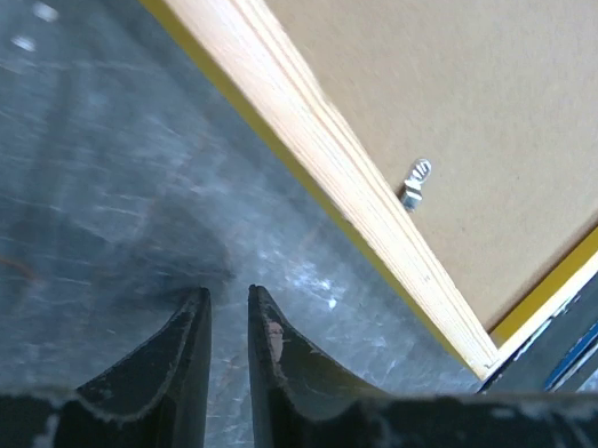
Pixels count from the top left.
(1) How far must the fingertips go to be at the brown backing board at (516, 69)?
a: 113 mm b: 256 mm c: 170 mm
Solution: a
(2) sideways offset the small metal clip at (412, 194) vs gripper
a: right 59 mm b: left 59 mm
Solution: a
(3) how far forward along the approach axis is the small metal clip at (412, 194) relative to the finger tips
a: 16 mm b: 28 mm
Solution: b
